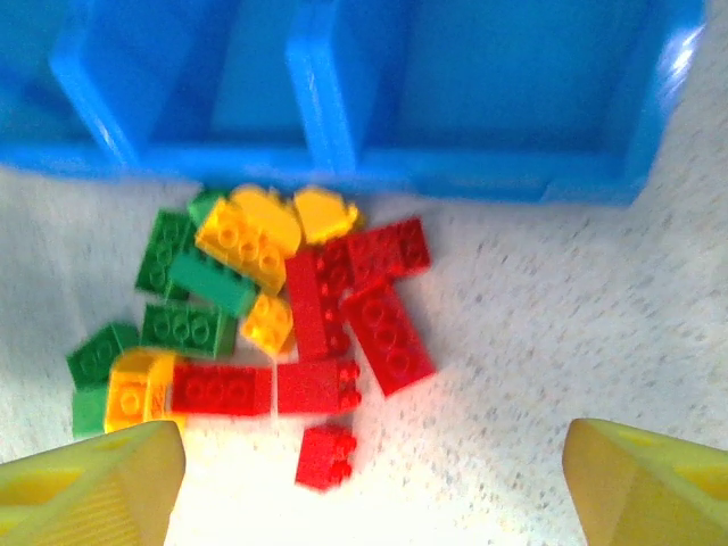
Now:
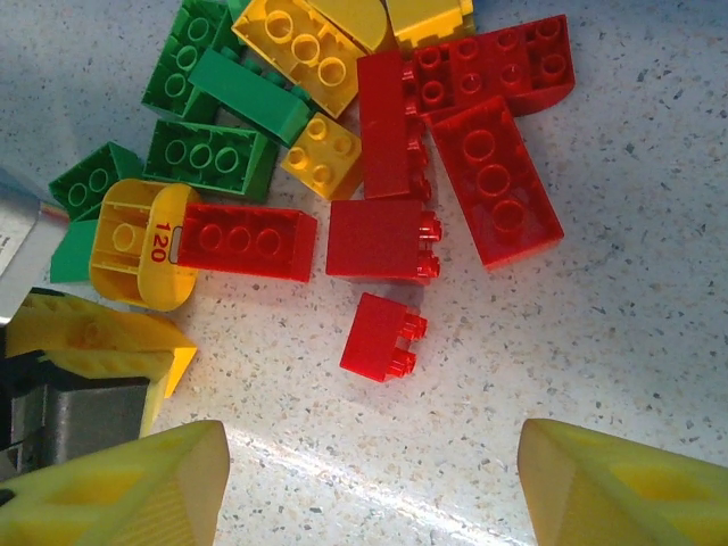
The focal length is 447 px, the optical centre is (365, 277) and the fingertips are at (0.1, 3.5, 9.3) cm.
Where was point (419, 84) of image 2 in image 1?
[328, 272]
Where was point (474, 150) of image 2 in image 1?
[370, 317]
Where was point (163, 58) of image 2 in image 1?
[147, 255]
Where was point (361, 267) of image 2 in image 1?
[302, 407]
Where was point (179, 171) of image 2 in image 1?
[166, 341]
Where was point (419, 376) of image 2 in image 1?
[357, 479]
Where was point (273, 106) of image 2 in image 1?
[229, 291]
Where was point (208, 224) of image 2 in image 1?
[192, 382]
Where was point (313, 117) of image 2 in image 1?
[259, 298]
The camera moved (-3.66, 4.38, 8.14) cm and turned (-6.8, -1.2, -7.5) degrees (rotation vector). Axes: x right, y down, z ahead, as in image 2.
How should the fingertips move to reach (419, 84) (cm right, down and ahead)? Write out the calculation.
In image 1: (328, 272)
Lens distortion: small
Corrected for the turn = (328, 272) rotated by (6.8, 1.2, 7.5) degrees = (342, 215)
Disparity in y = 215 - 84 = 131 px
Pixels from centre = 215 - 277 = -62 px
Depth = (focal length · move down - pixels from centre · move ahead) / disparity = (447 · 4.38 - (-62) · 8.14) / 131 = (1957.86 - (-504.68)) / 131 = 2462.54 / 131 = 18.8 cm
Right of the camera = (x - centre x) · depth / focal length = (419 - 365) · 18.8 / 447 = 2.3 cm
Down from the camera = (y - centre y) · depth / focal length = (84 - 277) · 18.8 / 447 = -8.1 cm
Offset = (right, down, depth) - fingertips = (2.3, -8.1, 18.8) - (0.1, 3.5, 9.3) = (2.2, -11.6, 9.5) cm
Would closing now pinch that exact spot? no
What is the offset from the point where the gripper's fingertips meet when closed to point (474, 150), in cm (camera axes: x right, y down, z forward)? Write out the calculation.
In image 1: (370, 317)
Lens distortion: small
Corrected for the turn = (370, 317) rotated by (6.8, 1.2, 7.5) degrees = (378, 265)
Disparity in y = 265 - 150 = 115 px
Pixels from centre = 265 - 277 = -12 px
Depth = (focal length · move down - pixels from centre · move ahead) / disparity = (447 · 4.38 - (-12) · 8.14) / 115 = (1957.86 - (-97.68)) / 115 = 2055.54 / 115 = 17.9 cm
Right of the camera = (x - centre x) · depth / focal length = (474 - 365) · 17.9 / 447 = 4.4 cm
Down from the camera = (y - centre y) · depth / focal length = (150 - 277) · 17.9 / 447 = -5.1 cm
Offset = (right, down, depth) - fingertips = (4.4, -5.1, 17.9) - (0.1, 3.5, 9.3) = (4.3, -8.6, 8.6) cm
Would closing now pinch that exact spot? no
